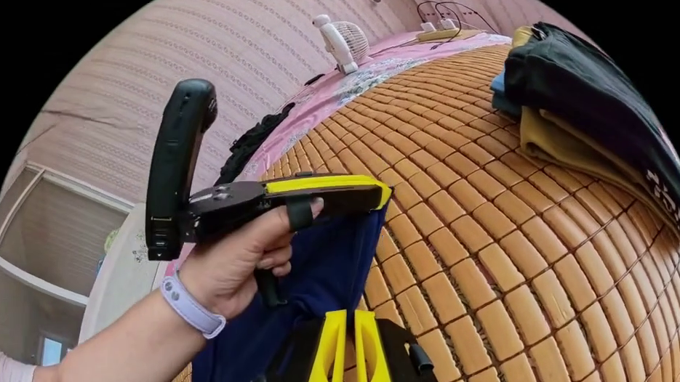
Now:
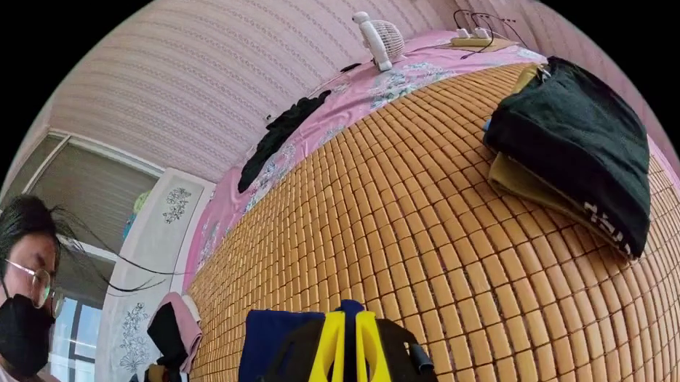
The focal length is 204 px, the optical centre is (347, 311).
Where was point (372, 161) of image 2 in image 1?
[345, 152]
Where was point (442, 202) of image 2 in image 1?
[461, 184]
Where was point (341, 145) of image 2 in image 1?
[306, 147]
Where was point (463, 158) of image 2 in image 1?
[471, 128]
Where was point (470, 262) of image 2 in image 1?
[535, 272]
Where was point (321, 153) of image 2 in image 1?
[283, 161]
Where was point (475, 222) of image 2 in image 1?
[521, 207]
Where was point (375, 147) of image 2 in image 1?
[347, 137]
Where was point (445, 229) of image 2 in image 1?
[477, 222]
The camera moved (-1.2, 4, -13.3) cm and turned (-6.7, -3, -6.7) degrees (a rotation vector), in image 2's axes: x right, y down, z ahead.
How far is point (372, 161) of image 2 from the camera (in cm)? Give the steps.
Same point in image 1: (345, 152)
Lens distortion: too large to triangulate
Depth by eye ≈ 38.0 cm
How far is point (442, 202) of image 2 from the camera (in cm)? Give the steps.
Same point in image 1: (461, 184)
Lens distortion: too large to triangulate
Depth by eye ≈ 27.4 cm
